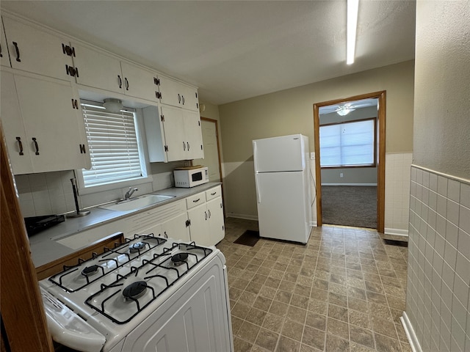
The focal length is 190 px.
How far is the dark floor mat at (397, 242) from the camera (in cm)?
264.5
